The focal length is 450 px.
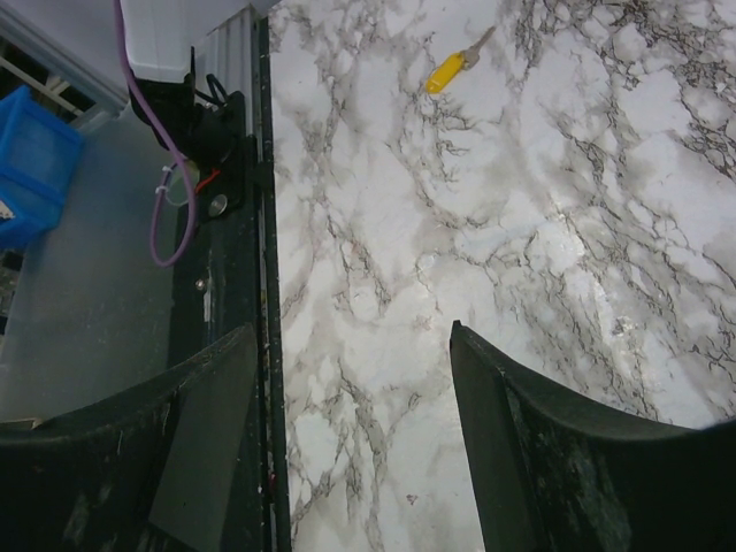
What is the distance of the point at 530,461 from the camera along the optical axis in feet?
0.254

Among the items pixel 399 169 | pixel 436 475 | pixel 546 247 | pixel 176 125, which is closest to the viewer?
pixel 436 475

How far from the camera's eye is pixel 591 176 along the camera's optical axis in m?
0.342

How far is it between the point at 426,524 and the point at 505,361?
0.249 m

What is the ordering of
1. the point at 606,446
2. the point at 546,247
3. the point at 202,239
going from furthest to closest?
the point at 202,239
the point at 546,247
the point at 606,446

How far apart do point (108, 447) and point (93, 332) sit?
615 mm

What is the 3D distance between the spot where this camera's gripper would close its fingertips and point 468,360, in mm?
41

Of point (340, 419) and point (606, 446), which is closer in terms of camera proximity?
point (606, 446)

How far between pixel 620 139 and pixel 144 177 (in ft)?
2.044

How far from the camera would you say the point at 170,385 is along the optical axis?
0.096 meters

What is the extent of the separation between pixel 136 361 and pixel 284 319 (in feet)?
0.703

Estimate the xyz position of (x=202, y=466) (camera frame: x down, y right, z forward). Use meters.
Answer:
(0.042, -0.038, 0.101)

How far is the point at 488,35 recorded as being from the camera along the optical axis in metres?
0.445

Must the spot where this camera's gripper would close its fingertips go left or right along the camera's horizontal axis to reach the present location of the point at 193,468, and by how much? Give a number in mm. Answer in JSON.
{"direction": "left", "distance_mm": 32}

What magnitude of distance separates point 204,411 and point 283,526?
0.311 m

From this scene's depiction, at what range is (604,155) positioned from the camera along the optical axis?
34.3 cm

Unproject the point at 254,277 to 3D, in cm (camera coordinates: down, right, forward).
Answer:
(-0.1, -12.3, 47.9)

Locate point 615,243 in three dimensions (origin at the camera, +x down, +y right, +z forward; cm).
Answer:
(-2.5, 17.3, 31.7)

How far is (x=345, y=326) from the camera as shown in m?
0.402

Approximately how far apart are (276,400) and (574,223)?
11.48 inches

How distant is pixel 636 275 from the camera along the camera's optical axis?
303 millimetres

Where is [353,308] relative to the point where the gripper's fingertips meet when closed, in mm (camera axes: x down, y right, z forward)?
(7, -10, 255)

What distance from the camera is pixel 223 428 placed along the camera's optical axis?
11.5 centimetres

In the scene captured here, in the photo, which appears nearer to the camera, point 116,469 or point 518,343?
point 116,469

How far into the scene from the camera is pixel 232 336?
0.443 feet

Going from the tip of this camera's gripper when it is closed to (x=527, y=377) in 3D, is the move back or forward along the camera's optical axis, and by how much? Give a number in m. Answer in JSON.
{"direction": "back", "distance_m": 0.050}
